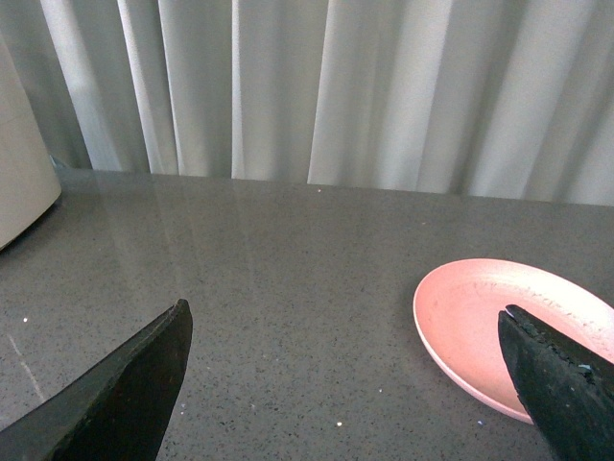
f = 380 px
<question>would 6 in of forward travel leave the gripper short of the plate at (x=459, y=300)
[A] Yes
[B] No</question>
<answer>A</answer>
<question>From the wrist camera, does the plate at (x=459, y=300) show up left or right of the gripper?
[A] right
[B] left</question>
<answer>A</answer>
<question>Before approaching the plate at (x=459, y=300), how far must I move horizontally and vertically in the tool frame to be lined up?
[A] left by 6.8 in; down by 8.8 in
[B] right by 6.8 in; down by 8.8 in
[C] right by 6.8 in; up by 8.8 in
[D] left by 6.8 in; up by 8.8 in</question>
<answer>B</answer>
